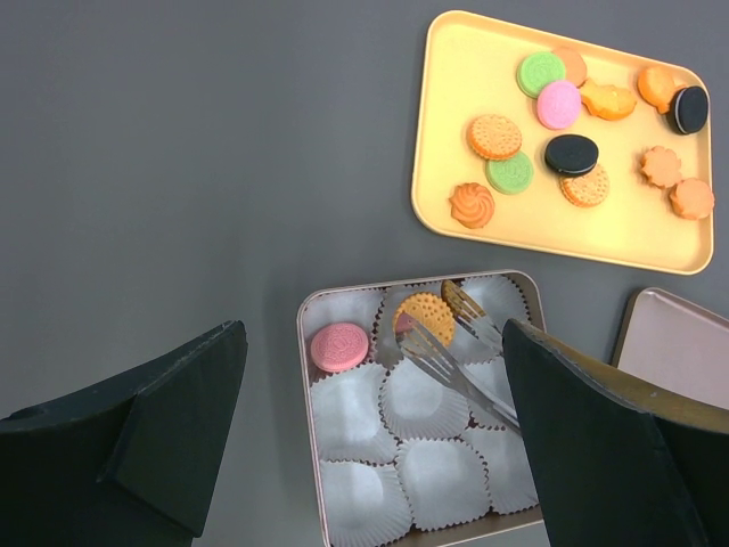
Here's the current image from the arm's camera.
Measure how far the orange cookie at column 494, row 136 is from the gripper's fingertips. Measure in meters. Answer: 0.304
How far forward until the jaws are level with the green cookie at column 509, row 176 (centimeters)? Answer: 24.5
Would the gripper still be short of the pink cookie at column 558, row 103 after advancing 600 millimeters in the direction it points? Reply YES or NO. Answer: NO
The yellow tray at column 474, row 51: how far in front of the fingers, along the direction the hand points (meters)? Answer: 0.351
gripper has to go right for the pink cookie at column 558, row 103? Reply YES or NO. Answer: YES
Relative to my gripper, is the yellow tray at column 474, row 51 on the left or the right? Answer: right
